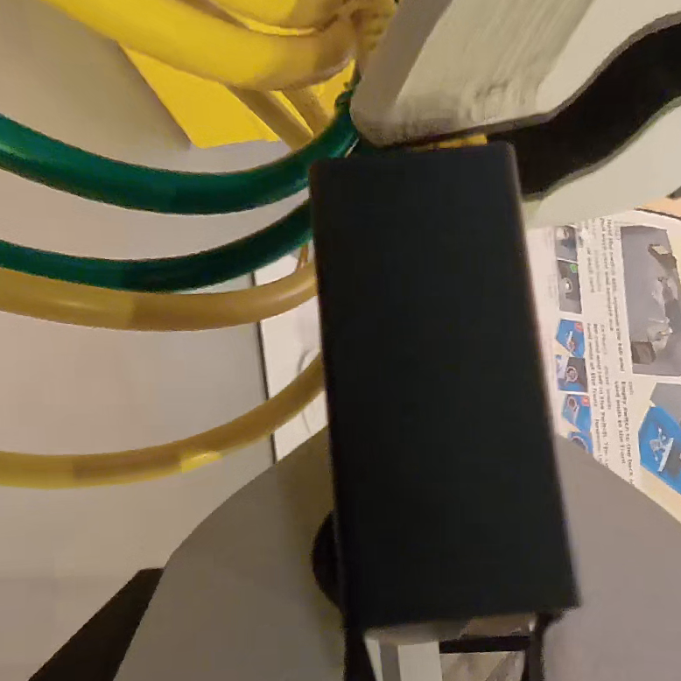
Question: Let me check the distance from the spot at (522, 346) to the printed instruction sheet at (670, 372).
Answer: I get 545 millimetres.

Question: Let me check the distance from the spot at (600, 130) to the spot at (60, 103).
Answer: I get 347 millimetres.

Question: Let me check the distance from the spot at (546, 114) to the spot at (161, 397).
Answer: I get 352 millimetres.

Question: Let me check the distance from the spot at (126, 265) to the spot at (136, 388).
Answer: I get 288 millimetres.

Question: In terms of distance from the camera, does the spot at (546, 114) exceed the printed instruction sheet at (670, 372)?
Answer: no

